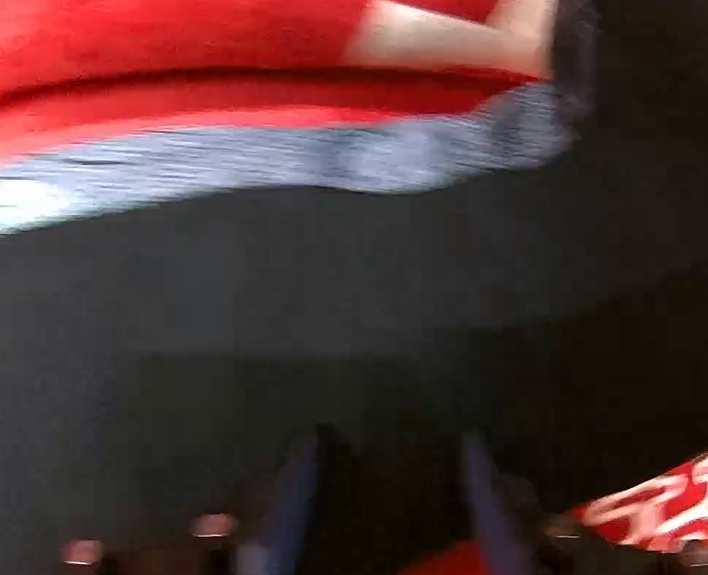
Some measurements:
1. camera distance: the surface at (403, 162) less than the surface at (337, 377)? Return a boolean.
false
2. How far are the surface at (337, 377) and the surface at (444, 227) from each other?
6.0 cm
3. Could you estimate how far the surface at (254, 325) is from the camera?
13.6 cm
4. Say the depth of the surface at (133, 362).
13.1 cm
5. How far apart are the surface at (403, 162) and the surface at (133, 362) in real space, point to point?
11.2 cm
